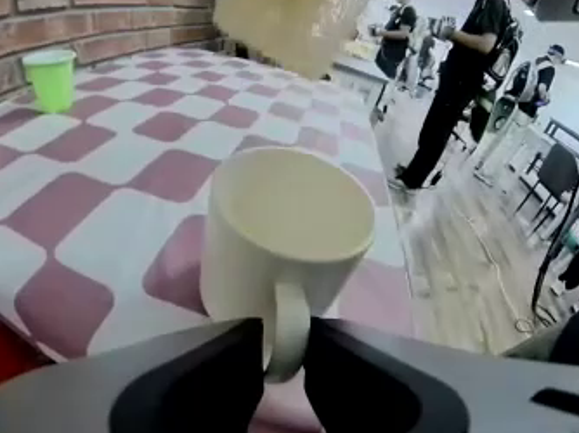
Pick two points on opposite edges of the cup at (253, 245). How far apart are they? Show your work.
True size ~ 7.9 cm
Edge pixels: (206, 218), (338, 294)
Size in the image = sqrt((338 - 206)**2 + (294 - 218)**2) = 152 px
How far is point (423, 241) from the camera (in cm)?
154.8
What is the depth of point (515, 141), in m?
2.827
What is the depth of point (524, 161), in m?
2.917
